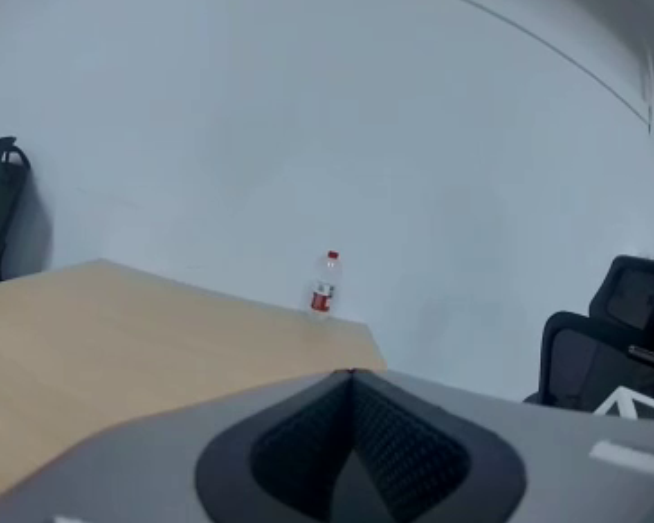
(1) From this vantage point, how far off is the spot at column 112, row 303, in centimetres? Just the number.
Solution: 60.5
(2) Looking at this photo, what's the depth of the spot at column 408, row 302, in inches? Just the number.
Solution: 37.3
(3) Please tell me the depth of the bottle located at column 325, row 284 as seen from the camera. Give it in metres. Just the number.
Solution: 0.853
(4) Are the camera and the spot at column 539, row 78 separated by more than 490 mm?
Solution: yes
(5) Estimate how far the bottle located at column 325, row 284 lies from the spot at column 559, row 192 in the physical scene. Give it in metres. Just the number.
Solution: 1.098
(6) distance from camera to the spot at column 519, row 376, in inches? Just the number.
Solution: 41.4
